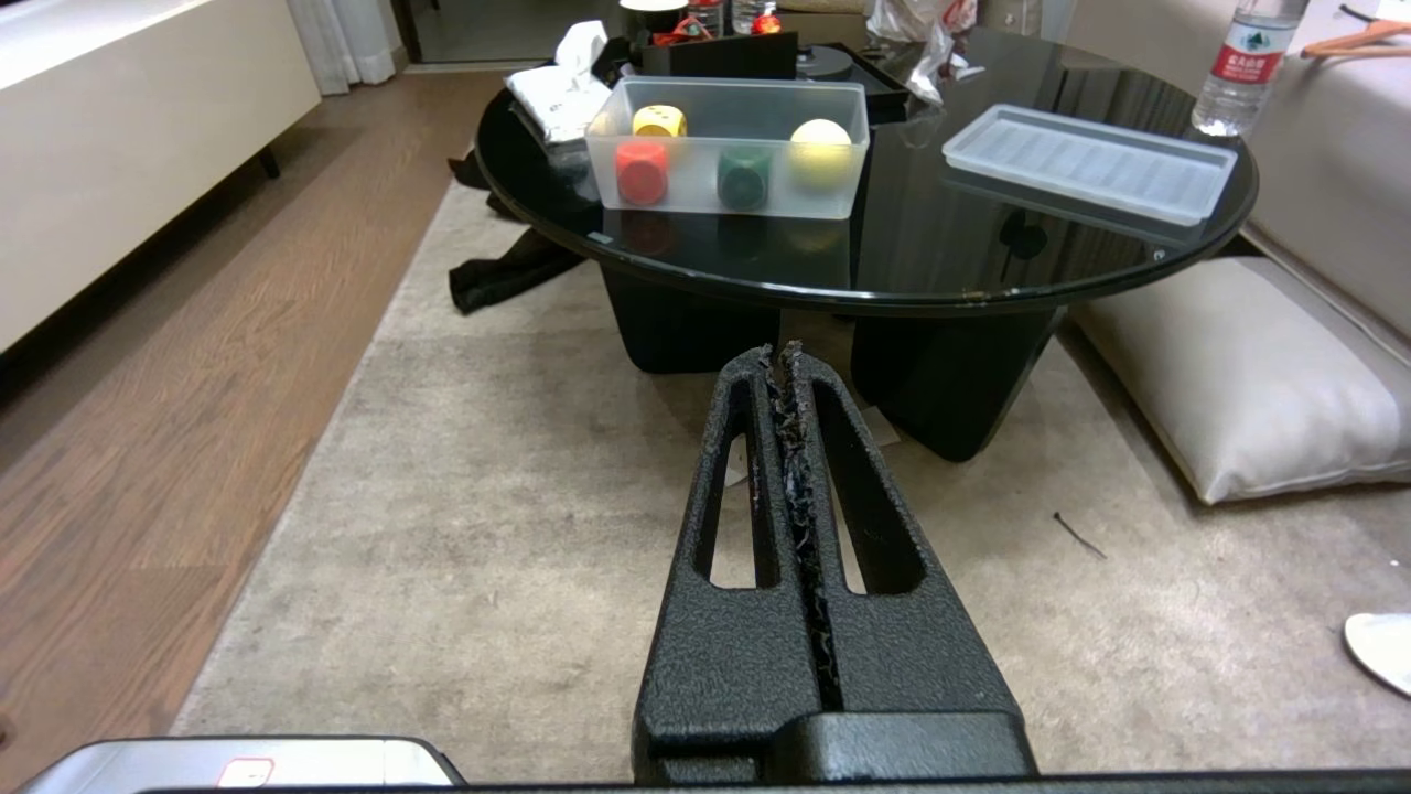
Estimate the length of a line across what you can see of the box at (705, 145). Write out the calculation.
Actual size ≈ 24.9 cm
Edges: (586, 141), (865, 152)
Size in the image = √((865 − 586)² + (152 − 141)²) = 279 px
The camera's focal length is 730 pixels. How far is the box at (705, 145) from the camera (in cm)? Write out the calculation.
Distance from the camera = focal length × actual size / size in the image = 730 × 24.9 / 279 = 65.2 cm
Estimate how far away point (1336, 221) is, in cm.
105.5
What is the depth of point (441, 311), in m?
1.311
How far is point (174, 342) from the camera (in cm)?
125.7
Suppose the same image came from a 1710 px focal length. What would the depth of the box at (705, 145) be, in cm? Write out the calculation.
Distance from the camera = focal length × actual size / size in the image = 1710 × 24.9 / 279 = 152.6 cm
